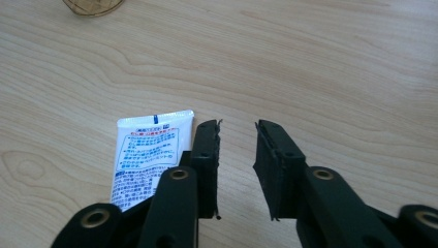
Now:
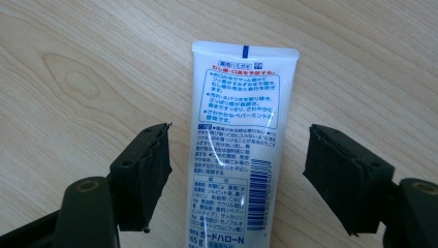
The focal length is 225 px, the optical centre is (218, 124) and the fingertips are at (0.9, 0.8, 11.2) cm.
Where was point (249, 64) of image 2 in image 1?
[159, 127]
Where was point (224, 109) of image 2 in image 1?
[137, 158]
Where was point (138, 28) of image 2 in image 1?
[80, 120]
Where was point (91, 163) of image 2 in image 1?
[27, 237]
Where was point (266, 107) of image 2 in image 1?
[166, 150]
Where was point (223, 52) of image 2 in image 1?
[140, 123]
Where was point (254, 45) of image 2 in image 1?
[161, 114]
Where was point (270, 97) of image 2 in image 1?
[170, 143]
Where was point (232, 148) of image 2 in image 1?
[139, 183]
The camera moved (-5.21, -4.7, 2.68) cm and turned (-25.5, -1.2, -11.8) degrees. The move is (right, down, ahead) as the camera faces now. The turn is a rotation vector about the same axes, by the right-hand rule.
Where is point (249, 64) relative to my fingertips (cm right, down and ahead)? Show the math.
Match in image 1: (159, 127)
Lens distortion: small
Corrected for the turn = (159, 127) rotated by (25.5, 1.2, 11.8) degrees = (170, 8)
Disparity in x = 170 - 249 = -79 px
Pixels from centre = 170 - 218 = -48 px
Depth = (focal length × move right - pixels from centre × move ahead) / disparity = (225 × (-5.21) - (-48) × 2.68) / (-79) = (-1172.25 - (-128.64)) / (-79) = -1043.61 / (-79) = 13.2 cm
Right of the camera = (x - centre x) × depth / focal length = (249 - 218) × 13.2 / 225 = 1.8 cm
Down from the camera = (y - centre y) × depth / focal length = (64 - 124) × 13.2 / 225 = -3.5 cm
Offset = (right, down, depth) - fingertips = (1.8, -3.5, 13.2) - (0.9, 0.8, 11.2) = (0.9, -4.3, 2.0) cm
Between the fingers? no
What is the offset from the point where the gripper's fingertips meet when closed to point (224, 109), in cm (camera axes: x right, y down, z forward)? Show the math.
Match in image 1: (137, 158)
Lens distortion: small
Corrected for the turn = (137, 158) rotated by (25.5, 1.2, 11.8) degrees = (144, 38)
Disparity in x = 144 - 224 = -80 px
Pixels from centre = 144 - 218 = -74 px
Depth = (focal length × move right - pixels from centre × move ahead) / disparity = (225 × (-5.21) - (-74) × 2.68) / (-80) = (-1172.25 - (-198.32)) / (-80) = -973.93 / (-80) = 12.2 cm
Right of the camera = (x - centre x) × depth / focal length = (224 - 218) × 12.2 / 225 = 0.3 cm
Down from the camera = (y - centre y) × depth / focal length = (109 - 124) × 12.2 / 225 = -0.8 cm
Offset = (right, down, depth) - fingertips = (0.3, -0.8, 12.2) - (0.9, 0.8, 11.2) = (-0.6, -1.6, 1.0) cm
Between the fingers? maybe
